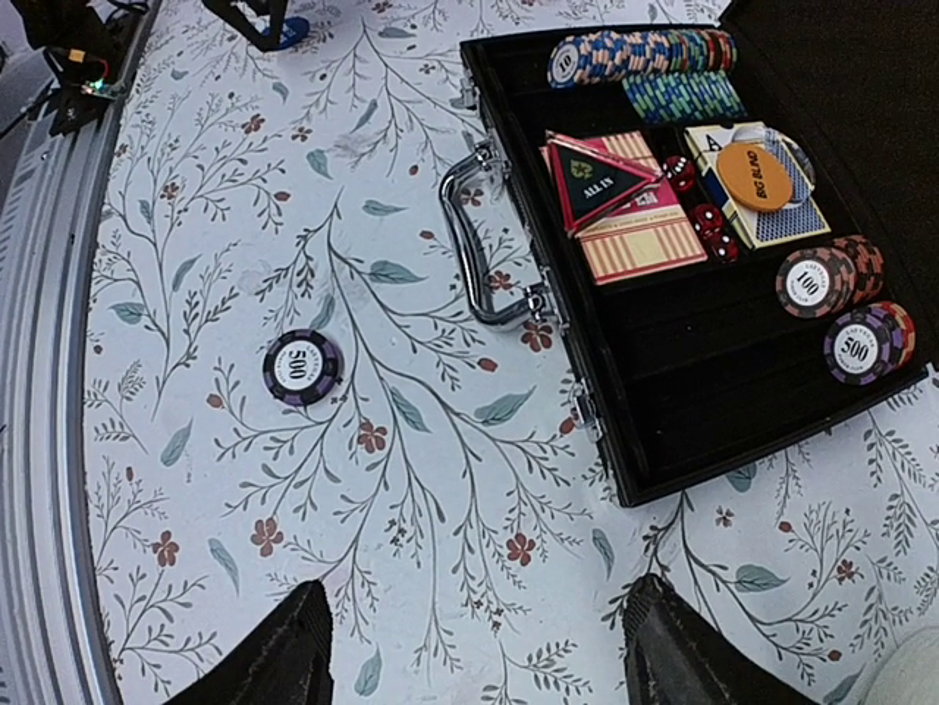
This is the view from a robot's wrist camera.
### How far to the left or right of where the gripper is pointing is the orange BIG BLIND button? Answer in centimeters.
My estimate is 15.8 cm right.

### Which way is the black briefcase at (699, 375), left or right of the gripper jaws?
It's right for the black briefcase at (699, 375).

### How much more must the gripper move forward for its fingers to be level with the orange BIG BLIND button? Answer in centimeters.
19.4 cm ahead.

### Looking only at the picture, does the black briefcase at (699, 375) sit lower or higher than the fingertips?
In the picture, the black briefcase at (699, 375) appears higher than the fingertips.

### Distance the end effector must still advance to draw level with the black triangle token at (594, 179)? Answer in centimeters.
About 19.9 cm along the axis.

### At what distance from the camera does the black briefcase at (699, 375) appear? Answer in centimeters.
Roughly 22.5 cm.

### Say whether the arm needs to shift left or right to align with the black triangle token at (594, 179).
Right.

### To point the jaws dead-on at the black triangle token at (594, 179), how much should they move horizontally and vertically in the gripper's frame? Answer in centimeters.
It's 6.4 cm right and 6.2 cm up in the gripper's frame.

